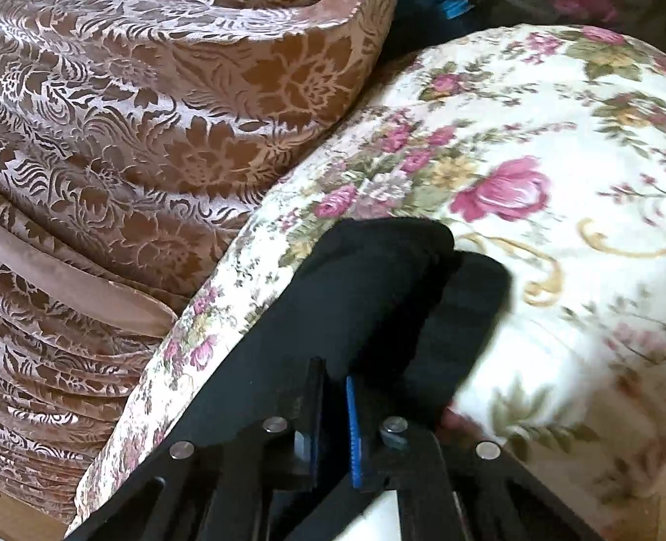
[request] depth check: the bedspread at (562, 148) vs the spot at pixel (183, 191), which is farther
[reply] the spot at pixel (183, 191)
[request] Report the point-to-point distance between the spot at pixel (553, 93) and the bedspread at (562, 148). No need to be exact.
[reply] 8 centimetres
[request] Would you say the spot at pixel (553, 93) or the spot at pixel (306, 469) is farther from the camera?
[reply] the spot at pixel (553, 93)
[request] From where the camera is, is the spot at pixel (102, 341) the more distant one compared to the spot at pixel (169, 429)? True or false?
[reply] true
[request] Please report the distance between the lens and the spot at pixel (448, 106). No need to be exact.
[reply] 28 centimetres
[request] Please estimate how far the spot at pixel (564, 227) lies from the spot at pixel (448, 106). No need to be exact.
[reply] 22 centimetres
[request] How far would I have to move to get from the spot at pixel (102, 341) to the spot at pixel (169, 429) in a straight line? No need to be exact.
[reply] 34 centimetres
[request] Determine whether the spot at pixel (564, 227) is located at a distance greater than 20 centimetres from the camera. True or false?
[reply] false
